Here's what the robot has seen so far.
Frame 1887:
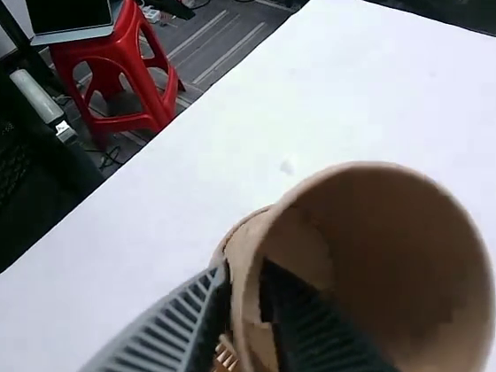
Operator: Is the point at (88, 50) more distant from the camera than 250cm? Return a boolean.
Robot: False
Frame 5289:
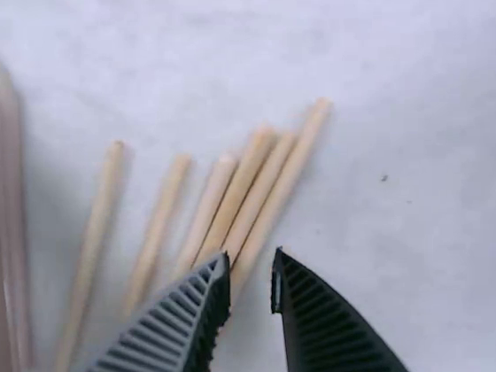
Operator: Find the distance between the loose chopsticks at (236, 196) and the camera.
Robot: 13.0cm
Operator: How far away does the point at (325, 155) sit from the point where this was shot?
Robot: 12.5cm
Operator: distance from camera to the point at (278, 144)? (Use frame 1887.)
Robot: 44.3cm
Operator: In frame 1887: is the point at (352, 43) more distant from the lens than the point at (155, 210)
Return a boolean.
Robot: True
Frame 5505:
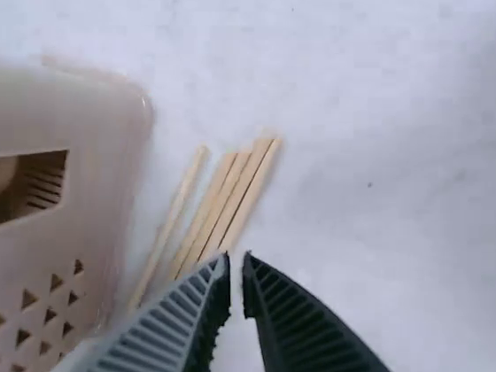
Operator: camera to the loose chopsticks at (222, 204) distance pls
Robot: 20.8cm
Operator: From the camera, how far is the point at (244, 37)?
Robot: 19.8cm
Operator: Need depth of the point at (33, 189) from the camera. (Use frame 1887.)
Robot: 66.9cm
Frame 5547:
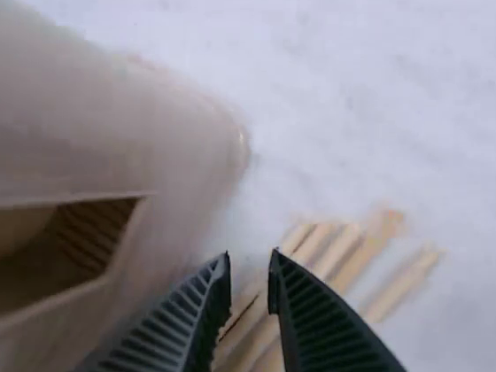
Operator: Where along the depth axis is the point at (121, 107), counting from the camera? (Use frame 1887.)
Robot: 146.6cm
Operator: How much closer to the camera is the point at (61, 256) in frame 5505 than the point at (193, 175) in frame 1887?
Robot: 27.3cm
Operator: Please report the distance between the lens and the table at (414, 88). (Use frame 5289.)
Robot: 11.6cm
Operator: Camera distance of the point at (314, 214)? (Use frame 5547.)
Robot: 14.5cm
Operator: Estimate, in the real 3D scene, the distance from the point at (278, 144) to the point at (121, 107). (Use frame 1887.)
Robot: 116.0cm
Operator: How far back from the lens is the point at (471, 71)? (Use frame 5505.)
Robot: 18.0cm
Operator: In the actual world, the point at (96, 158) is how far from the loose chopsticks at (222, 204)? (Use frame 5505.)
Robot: 6.7cm
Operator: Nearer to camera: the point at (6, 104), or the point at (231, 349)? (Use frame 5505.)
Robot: The point at (6, 104)
